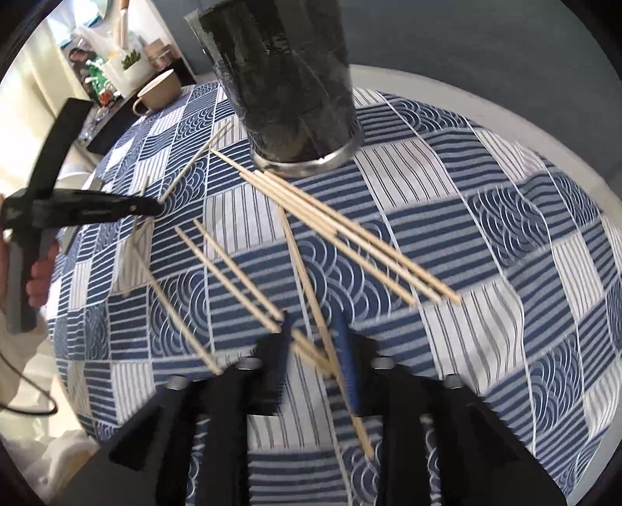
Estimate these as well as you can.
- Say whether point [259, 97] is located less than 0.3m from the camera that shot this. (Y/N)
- Y
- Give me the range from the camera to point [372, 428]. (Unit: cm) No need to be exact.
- Approximately 12cm
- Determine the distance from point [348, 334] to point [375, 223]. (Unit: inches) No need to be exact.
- Approximately 4in
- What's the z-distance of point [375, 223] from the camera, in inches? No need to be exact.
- Approximately 7in
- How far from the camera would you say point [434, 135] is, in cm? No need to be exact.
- Approximately 20cm
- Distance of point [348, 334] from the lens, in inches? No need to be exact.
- Approximately 4in
